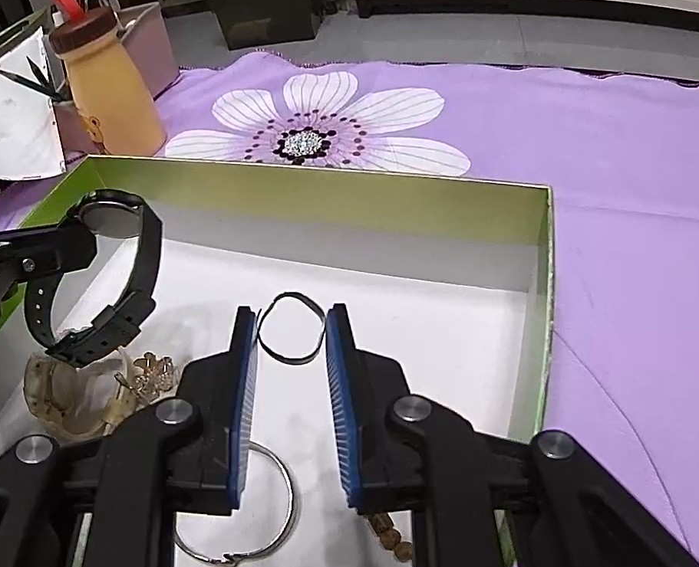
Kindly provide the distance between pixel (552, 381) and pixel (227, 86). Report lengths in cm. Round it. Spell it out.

Forty-two centimetres.

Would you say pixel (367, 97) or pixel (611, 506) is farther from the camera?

Pixel (367, 97).

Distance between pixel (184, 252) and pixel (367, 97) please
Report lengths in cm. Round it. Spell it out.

Twenty-two centimetres.

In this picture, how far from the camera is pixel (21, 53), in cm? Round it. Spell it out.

Thirty-eight centimetres.

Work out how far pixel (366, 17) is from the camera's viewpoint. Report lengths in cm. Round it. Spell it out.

One hundred sixty-five centimetres.

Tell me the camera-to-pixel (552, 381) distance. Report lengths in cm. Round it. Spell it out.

Twenty-one centimetres.

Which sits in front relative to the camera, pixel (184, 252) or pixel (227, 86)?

Pixel (184, 252).

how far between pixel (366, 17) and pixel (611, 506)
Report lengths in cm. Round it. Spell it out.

One hundred ninety-two centimetres.

